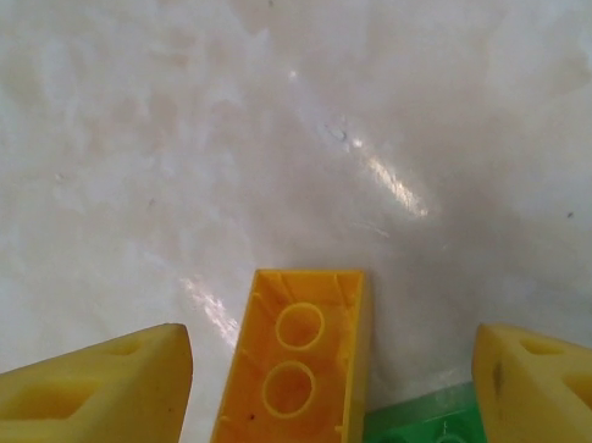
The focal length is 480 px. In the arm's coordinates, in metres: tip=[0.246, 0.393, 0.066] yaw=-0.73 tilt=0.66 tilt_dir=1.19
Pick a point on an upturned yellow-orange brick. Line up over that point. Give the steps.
Upturned yellow-orange brick: at (291, 367)
Spot straight below the gripper: (365, 322)
Gap right in the image ≈ -0.017 m
Gap up in the image ≈ -0.010 m
Image right, in the arm's axes = (cos(yaw), sin(yaw)) = (cos(-0.73), sin(-0.73)) = (0.745, -0.667)
Image up, in the arm's axes = (-sin(yaw), cos(yaw)) = (0.667, 0.745)
Move = gap right × image right + gap up × image up = -0.017 × (0.745, -0.667) + (-0.010) × (0.667, 0.745) = (-0.019, 0.004) m
Goal = tip + move = (0.246, 0.393) + (-0.019, 0.004) = (0.227, 0.397) m
Length of the move = √((-0.019)² + 0.004²) = 0.019 m
Lined up before the move (within 0.02 m)? 0.019 < 0.02, so yes
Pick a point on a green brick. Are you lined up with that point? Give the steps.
Green brick: at (425, 433)
Spot straight below the gripper: (365, 322)
Gap right in the image ≈ 0.014 m
Gap up in the image ≈ -0.026 m
Image right, in the arm's axes = (cos(yaw), sin(yaw)) = (cos(-0.73), sin(-0.73)) = (0.745, -0.667)
Image up, in the arm's axes = (-sin(yaw), cos(yaw)) = (0.667, 0.745)
Move = gap right × image right + gap up × image up = 0.014 × (0.745, -0.667) + (-0.026) × (0.667, 0.745) = (-0.007, -0.029) m
Goal = tip + move = (0.246, 0.393) + (-0.007, -0.029) = (0.239, 0.364) m
Length of the move = √((-0.007)² + (-0.029)²) = 0.030 m
Lined up (within 0.02 m)? 0.030 ≥ 0.02, so no
